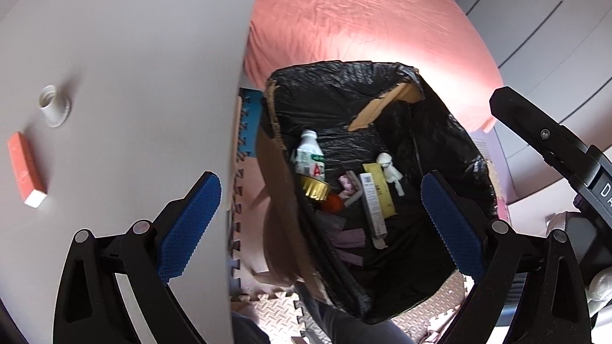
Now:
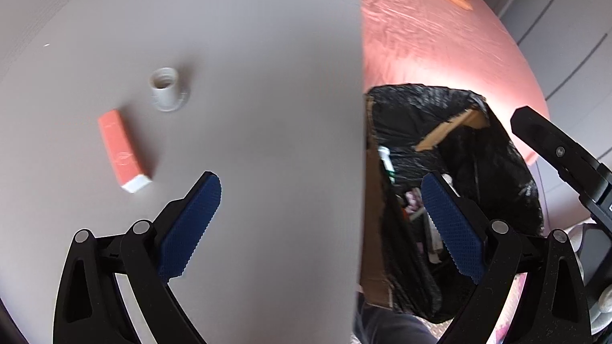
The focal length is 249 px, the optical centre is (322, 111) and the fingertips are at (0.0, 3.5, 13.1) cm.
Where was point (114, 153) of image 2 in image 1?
[18, 172]
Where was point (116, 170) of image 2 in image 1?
[20, 188]
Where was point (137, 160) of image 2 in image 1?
[32, 177]
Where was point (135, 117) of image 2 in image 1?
[34, 136]
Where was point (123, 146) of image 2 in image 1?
[23, 165]
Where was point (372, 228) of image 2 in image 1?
[291, 221]
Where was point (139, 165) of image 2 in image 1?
[33, 181]
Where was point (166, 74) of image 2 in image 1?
[50, 91]
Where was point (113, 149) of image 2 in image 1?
[18, 169]
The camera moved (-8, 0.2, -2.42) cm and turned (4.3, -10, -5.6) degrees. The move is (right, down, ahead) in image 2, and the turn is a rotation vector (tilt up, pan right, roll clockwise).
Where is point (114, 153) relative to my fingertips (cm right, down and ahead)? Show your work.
Same point in image 1: (18, 172)
Lens distortion: too large to triangulate
Depth by eye ≈ 13.0 cm
Right of the camera ≈ -15.1 cm
Down from the camera ≈ 3.1 cm
Offset = (right, down, depth) − fingertips = (-15.1, 3.1, 13.0) − (0.0, 3.5, 13.1) = (-15.1, -0.4, -0.1) cm
Would the fingertips close on that exact spot? no
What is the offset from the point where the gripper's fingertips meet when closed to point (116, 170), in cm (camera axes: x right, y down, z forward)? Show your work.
Same point in image 1: (20, 188)
Lens distortion: too large to triangulate
Depth by eye ≈ 12.5 cm
Right of the camera ≈ -14.5 cm
Down from the camera ≈ 4.2 cm
Offset = (right, down, depth) − fingertips = (-14.5, 4.2, 12.5) − (0.0, 3.5, 13.1) = (-14.5, 0.7, -0.6) cm
Would the fingertips close on that exact spot? no
